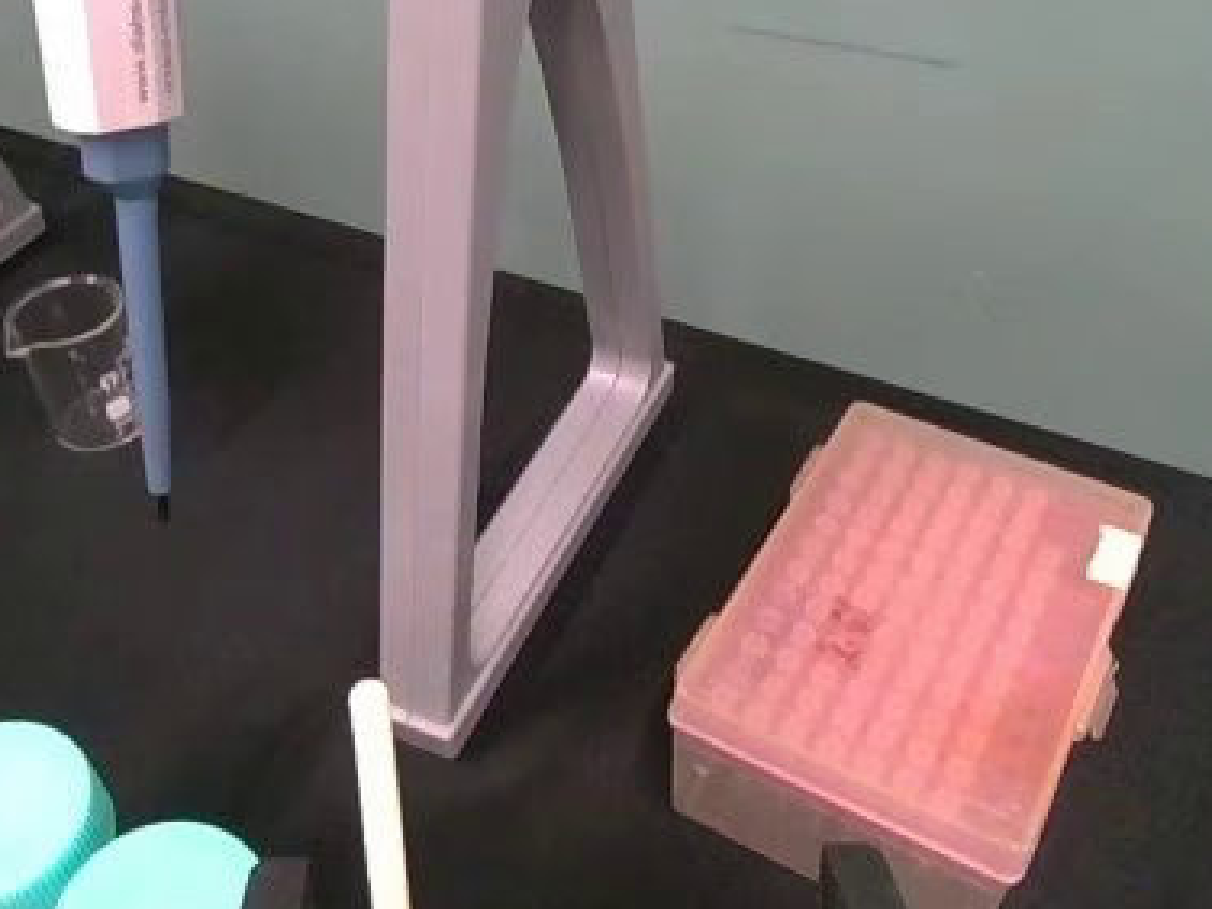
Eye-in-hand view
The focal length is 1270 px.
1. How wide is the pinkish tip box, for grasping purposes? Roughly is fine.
0.08 meters
